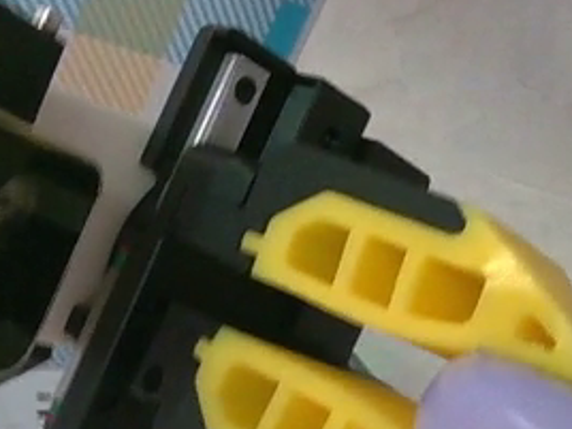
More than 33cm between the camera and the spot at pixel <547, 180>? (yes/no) yes
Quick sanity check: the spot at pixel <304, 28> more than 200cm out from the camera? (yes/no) no
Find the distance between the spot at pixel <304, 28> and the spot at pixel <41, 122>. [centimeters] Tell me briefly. It's about 58.7cm.
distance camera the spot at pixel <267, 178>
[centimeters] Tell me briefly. The depth is 15.5cm.
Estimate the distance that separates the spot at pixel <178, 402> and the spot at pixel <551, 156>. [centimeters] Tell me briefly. Close to 38.4cm.
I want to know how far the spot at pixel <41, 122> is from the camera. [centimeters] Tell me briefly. Looks like 15.4cm.
